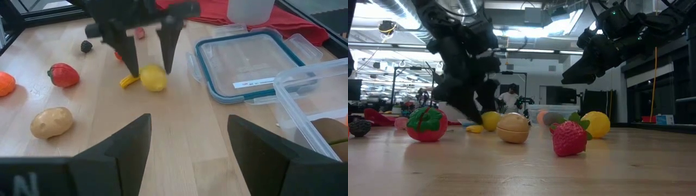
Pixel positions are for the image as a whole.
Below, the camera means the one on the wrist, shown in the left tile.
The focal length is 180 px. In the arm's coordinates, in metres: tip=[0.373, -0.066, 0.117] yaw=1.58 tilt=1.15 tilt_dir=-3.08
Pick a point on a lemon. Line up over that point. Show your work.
Lemon: at (153, 77)
Going straight down, the gripper lands at: (195, 192)
Gap right in the picture ~ -0.051 m
Gap up in the picture ~ 0.153 m
Picture right, in the arm's axes = (cos(yaw), sin(yaw)) = (cos(1.58), sin(1.58)) = (-0.009, 1.000)
Picture up, in the arm's axes = (-sin(yaw), cos(yaw)) = (-1.000, -0.009)
Move = gap right * picture right + gap up * picture up = -0.051 * (-0.009, 1.000) + 0.153 * (-1.000, -0.009) = (-0.153, -0.052) m
Target = tip + move = (0.373, -0.066) + (-0.153, -0.052) = (0.220, -0.118) m
Length of the move = sqrt((-0.153)**2 + (-0.052)**2) = 0.162 m
Lined up before the move (within 0.02 m)? 0.162 >= 0.02, so no
